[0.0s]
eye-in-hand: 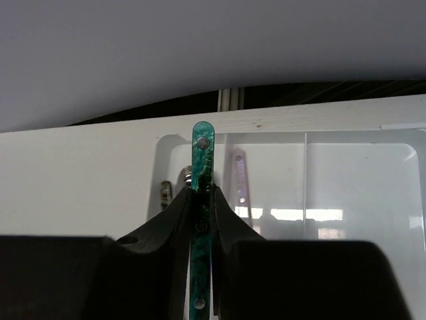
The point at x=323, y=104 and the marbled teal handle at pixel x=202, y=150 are 19.8 cm apart.
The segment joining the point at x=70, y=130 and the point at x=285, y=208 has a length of 32.8 cm.
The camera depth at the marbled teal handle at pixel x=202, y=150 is 13.9 cm.
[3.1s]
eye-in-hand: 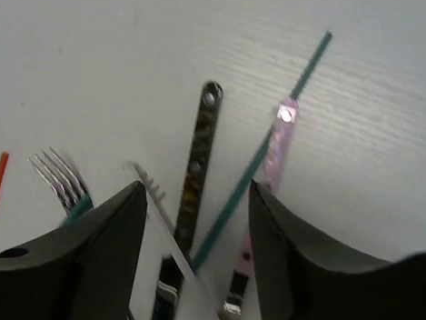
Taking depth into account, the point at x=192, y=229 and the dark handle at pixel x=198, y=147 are 5.6 cm apart.
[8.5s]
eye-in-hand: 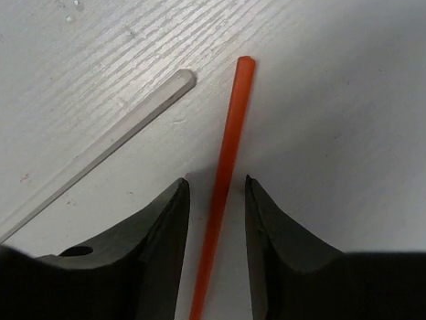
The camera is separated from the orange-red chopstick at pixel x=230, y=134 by 14.2 cm.
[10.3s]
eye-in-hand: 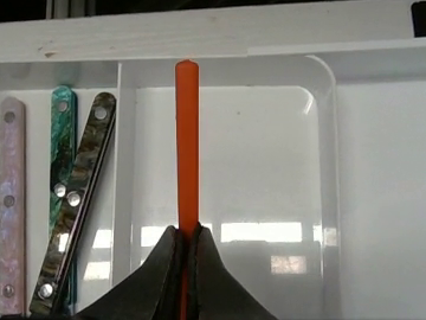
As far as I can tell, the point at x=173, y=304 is 8.8 cm from the camera.
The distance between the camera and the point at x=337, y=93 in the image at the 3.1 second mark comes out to 22.4 cm.
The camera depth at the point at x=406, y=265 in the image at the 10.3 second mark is 23.0 cm.
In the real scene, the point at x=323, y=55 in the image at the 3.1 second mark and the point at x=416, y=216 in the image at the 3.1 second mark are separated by 11.5 cm, point to point.
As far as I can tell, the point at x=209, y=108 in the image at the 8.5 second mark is 14.2 cm from the camera.
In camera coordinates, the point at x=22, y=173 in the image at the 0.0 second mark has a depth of 39.9 cm.
